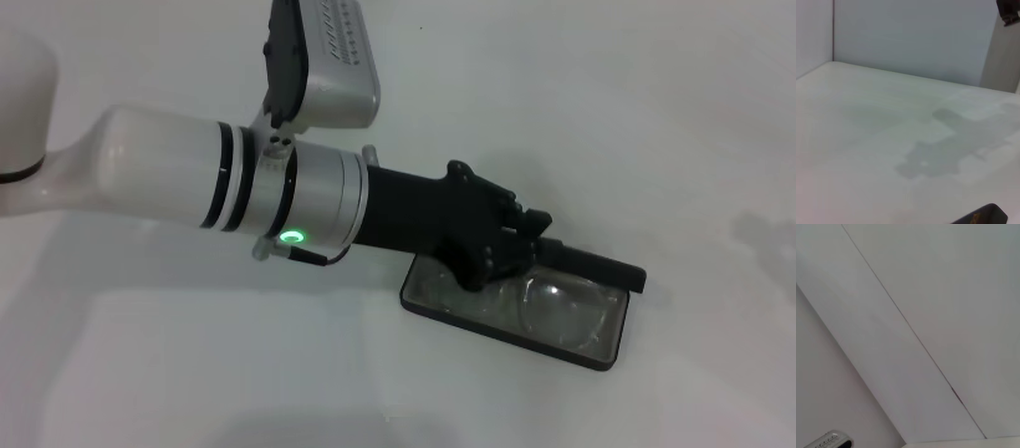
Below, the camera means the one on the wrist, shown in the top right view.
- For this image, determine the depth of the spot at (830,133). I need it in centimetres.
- Around 44.9 centimetres.
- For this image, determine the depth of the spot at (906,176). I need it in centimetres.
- Around 38.5 centimetres.
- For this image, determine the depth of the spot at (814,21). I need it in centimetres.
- Around 64.1 centimetres.
